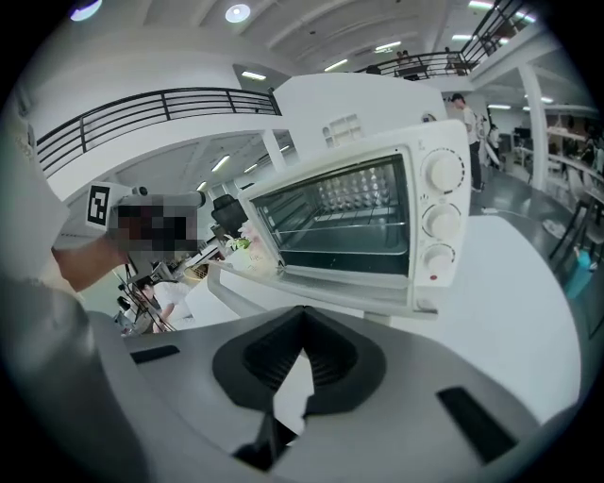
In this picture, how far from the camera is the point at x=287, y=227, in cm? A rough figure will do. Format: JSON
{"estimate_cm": 42}
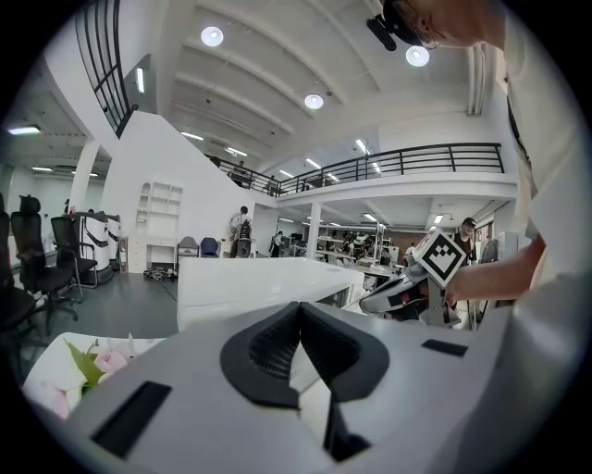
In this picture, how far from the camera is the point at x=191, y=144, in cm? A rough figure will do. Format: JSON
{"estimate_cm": 260}
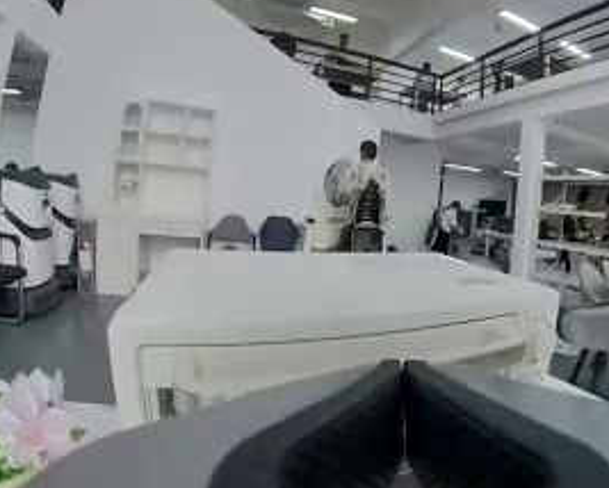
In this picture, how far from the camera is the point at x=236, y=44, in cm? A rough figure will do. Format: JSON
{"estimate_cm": 355}
